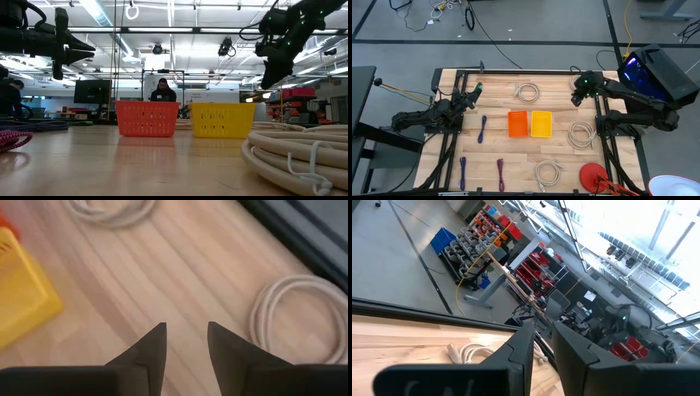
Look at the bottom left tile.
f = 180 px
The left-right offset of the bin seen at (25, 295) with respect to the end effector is 21.8 centimetres left.
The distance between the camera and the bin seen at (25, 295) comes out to 24.5 centimetres.
